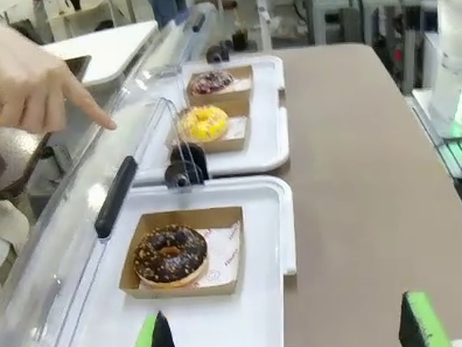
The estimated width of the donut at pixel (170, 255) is 0.091 meters.
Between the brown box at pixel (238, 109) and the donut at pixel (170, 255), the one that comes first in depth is the donut.
